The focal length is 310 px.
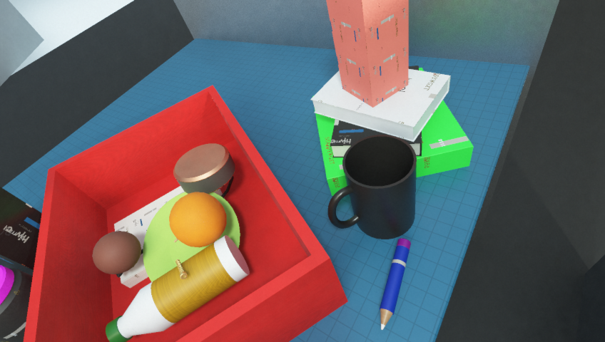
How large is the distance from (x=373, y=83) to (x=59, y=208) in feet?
1.592

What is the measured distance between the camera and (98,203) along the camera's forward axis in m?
0.571

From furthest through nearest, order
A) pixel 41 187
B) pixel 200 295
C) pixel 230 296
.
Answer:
pixel 41 187, pixel 230 296, pixel 200 295

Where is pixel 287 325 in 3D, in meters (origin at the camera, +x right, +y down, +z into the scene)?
(-0.016, 0.166, 0.333)

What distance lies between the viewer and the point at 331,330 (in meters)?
0.358

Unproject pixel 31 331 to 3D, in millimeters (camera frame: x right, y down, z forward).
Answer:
(-274, 163, 316)

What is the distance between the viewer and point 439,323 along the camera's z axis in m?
0.337

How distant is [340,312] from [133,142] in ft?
1.421

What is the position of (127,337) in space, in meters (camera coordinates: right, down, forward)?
(-0.203, 0.193, 0.361)

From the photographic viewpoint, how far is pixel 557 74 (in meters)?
1.430

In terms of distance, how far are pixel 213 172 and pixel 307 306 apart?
21.6 centimetres

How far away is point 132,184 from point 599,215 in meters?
1.333

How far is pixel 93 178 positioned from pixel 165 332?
0.990ft

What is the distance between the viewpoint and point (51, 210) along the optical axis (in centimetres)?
43.8

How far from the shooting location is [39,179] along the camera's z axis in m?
0.718

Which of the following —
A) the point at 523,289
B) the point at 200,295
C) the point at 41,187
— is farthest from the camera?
the point at 523,289

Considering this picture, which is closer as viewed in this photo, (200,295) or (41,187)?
(200,295)

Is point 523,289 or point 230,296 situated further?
point 523,289

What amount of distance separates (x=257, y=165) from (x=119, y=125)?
57.9 centimetres

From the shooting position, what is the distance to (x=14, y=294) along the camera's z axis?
1.245 ft

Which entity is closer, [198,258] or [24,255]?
[198,258]

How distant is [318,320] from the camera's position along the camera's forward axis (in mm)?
365

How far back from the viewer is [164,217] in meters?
0.464
